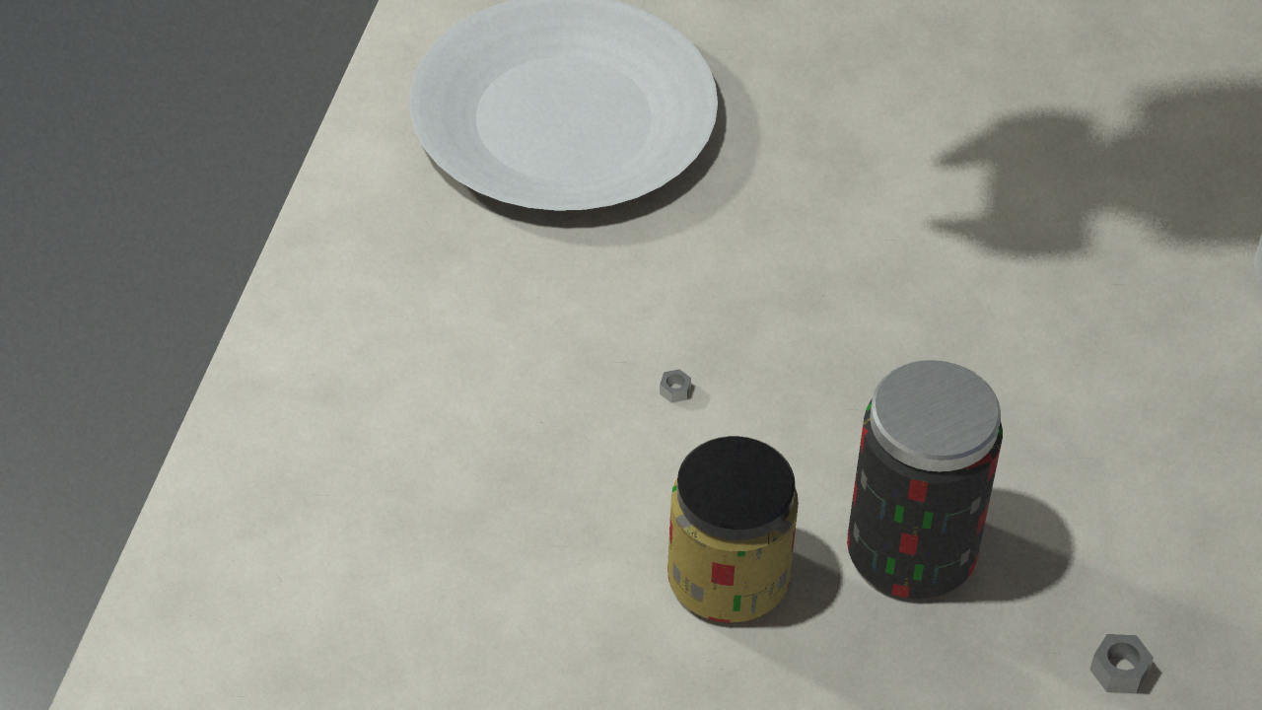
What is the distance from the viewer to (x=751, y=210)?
1887mm

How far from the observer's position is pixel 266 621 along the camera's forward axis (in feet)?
5.41

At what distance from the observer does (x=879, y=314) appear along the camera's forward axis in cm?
182.6

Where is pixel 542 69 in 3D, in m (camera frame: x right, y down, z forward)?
(-0.066, -0.215, 1.971)

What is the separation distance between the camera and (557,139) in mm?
1924

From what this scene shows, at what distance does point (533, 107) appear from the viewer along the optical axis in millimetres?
1945

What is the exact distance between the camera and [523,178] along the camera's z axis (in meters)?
1.89

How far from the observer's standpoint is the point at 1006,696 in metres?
1.62

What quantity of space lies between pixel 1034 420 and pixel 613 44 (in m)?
0.45

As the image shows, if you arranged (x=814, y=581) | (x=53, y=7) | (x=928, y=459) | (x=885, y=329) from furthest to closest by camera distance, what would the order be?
1. (x=53, y=7)
2. (x=885, y=329)
3. (x=814, y=581)
4. (x=928, y=459)

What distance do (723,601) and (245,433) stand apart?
1.148 ft

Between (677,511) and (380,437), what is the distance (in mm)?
244

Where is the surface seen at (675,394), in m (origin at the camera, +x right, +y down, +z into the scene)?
(0.030, 0.027, 1.765)

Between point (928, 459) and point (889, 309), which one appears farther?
point (889, 309)

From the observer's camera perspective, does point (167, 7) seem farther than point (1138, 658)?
Yes

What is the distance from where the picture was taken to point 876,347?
180.6 cm
